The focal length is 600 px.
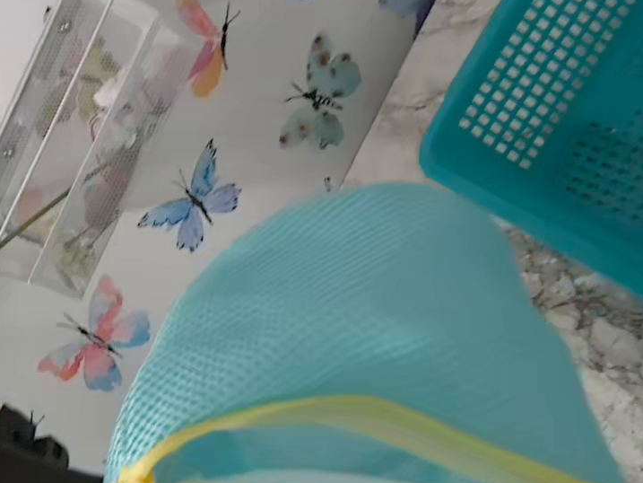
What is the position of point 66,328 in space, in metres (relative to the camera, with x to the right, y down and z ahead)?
(-0.332, 0.105, 0.738)

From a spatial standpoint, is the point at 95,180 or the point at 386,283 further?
the point at 95,180

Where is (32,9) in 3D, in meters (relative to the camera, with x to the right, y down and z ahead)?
(-0.322, -0.242, 0.612)

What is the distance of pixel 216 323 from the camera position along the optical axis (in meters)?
0.21

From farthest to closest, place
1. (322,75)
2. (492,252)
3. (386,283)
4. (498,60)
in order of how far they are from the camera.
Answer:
(322,75) → (498,60) → (492,252) → (386,283)

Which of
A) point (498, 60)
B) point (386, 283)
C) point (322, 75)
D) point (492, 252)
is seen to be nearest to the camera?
point (386, 283)

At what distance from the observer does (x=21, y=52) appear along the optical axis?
0.62 meters

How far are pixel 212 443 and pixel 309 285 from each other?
61 mm

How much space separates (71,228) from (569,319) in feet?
1.39

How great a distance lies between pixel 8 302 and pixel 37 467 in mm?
559

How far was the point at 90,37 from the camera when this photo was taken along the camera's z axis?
0.56m

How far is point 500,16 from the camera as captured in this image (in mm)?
518

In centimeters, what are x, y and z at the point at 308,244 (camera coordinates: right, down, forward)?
(-0.7, 0.1, 23.1)

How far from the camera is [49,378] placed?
2.445ft

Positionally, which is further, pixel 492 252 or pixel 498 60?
pixel 498 60

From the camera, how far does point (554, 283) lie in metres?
0.53

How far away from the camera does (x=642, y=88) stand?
531 millimetres

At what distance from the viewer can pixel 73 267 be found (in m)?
0.55

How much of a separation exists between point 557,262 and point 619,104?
0.13 metres

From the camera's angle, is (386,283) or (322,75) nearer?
(386,283)

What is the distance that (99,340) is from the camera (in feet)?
2.51

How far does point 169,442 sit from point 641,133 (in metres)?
0.46

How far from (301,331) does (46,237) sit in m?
0.40
